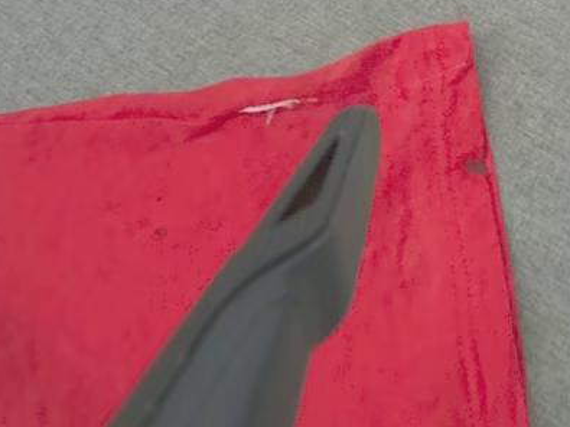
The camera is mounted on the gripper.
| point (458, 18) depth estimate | 265 mm |
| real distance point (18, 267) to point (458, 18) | 177 mm |
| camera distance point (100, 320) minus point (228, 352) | 191 mm |
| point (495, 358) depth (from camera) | 224 mm |
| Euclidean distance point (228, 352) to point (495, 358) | 167 mm |
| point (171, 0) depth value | 300 mm |
